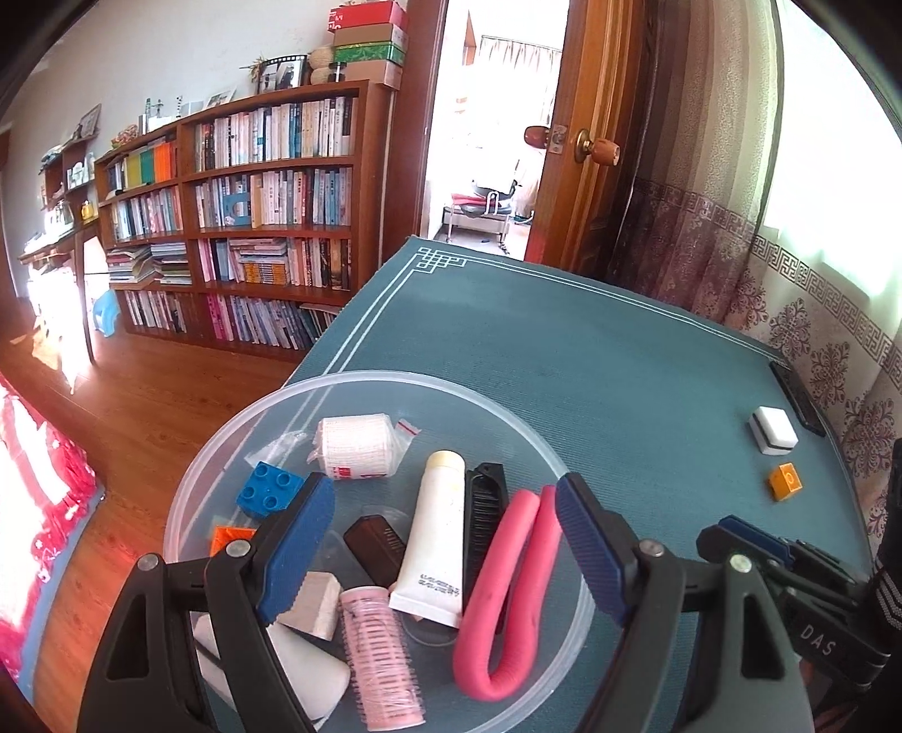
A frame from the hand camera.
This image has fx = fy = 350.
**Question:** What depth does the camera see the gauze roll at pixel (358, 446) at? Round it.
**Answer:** 18 centimetres, roughly.

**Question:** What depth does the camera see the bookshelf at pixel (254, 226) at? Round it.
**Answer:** 105 centimetres, roughly.

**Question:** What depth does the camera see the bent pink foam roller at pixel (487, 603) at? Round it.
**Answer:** 13 centimetres, roughly.

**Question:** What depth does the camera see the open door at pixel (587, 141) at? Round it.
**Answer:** 47 centimetres, roughly.

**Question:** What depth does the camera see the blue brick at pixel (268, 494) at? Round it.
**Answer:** 17 centimetres, roughly.

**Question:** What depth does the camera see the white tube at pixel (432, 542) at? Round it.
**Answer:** 15 centimetres, roughly.

